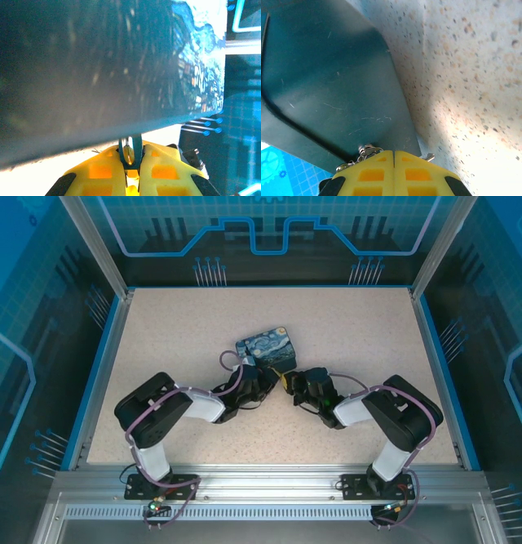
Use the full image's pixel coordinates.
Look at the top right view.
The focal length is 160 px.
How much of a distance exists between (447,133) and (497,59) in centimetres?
8.1

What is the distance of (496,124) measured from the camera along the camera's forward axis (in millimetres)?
83

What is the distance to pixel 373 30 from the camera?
78 mm

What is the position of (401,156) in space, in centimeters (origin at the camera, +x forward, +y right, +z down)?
(8.2, 0.5, 2.9)

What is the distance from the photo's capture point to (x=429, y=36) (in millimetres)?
98

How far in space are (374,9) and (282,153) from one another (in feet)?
2.704

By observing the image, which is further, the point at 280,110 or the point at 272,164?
the point at 272,164

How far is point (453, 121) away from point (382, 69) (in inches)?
2.76

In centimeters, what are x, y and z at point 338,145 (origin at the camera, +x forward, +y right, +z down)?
(10.3, -3.5, 3.0)

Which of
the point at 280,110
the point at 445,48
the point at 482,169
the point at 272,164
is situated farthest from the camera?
the point at 272,164

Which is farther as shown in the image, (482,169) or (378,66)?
(482,169)

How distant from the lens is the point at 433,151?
0.182 meters

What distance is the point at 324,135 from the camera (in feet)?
0.298

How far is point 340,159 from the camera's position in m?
0.110

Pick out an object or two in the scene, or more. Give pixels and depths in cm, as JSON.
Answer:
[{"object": "box", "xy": [322, 81], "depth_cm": 6.9}, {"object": "key", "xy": [365, 150], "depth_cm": 11.5}]

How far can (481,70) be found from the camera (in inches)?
3.00

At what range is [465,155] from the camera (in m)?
0.124

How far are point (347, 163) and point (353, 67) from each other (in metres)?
0.079
